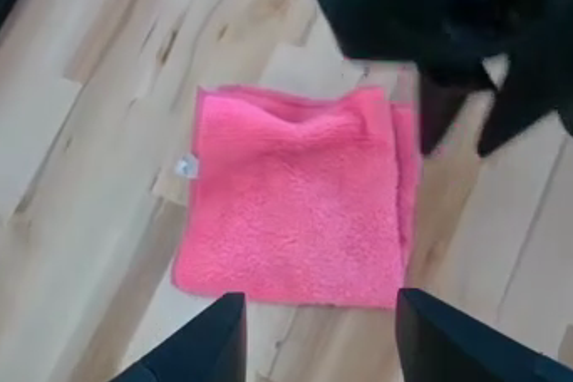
Which direction, left or right, would you tug the small white tag located at column 186, row 170 to get it nearer the middle of the image?
Right
Facing the lens head-on, would the small white tag located at column 186, row 170 be off to your right or left?
Right
